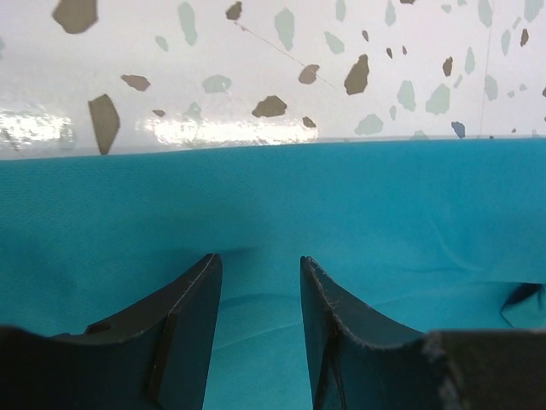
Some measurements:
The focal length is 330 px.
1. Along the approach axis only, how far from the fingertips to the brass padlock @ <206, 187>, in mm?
There isn't a brass padlock in this view.
2. Give the pixel coordinates of the teal cloth.
<384, 213>
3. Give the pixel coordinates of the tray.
I'd need a view that shows the tray, and this one doesn't.
